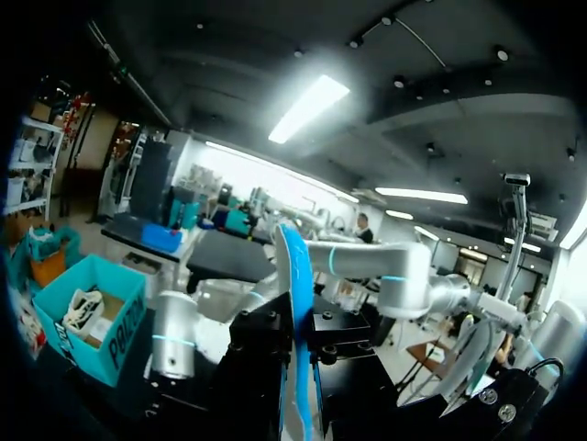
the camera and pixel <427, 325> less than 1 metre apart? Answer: No.
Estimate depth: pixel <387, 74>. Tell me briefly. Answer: Pixel <387, 74> is at a depth of 1.55 metres.
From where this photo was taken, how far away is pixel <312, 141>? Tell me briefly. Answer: From the lens, pixel <312, 141> is about 3.82 metres away.
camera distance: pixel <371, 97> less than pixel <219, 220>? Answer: Yes.
